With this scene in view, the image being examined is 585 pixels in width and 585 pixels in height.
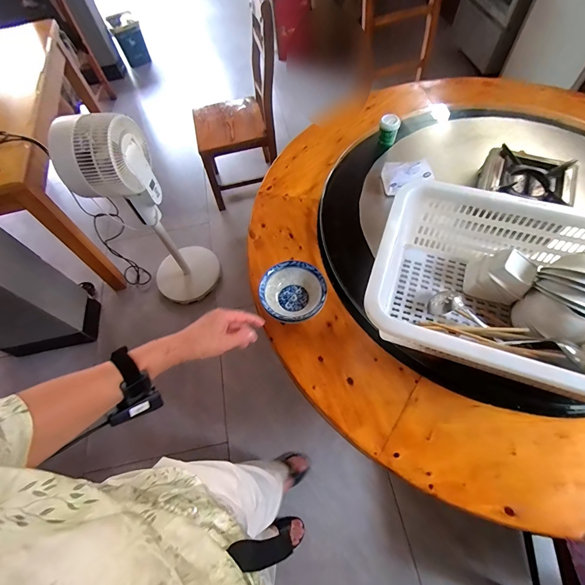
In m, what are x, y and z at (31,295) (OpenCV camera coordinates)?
(-1.048, 0.014, 1.311)

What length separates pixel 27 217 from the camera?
1.73m

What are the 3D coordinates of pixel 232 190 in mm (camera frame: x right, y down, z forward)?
(-354, -607, 1938)

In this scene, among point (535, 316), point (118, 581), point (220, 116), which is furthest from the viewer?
point (220, 116)

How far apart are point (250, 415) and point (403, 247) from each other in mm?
1093

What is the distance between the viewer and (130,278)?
71.03 inches

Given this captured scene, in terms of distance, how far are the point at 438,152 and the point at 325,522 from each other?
1.39 meters

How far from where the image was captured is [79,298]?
145.2cm

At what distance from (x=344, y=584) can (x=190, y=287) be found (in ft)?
4.55

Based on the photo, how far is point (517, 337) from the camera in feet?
2.08

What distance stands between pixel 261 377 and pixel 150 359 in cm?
119.7

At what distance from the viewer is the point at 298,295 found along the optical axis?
2.610ft

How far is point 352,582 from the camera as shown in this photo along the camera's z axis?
3.729 ft

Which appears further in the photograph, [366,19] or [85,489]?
[366,19]

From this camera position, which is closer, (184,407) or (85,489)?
(85,489)

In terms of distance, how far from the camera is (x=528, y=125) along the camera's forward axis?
3.564ft

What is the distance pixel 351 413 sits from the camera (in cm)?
67.9

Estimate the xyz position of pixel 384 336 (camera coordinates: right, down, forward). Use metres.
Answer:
(0.199, 0.096, 0.708)

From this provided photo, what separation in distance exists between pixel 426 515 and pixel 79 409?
1.27m

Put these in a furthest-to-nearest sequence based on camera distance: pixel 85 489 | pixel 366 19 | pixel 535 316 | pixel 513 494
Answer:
pixel 366 19, pixel 535 316, pixel 513 494, pixel 85 489

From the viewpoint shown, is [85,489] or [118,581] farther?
[85,489]

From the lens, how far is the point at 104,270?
1.62 m

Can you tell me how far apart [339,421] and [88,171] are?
1.09 meters
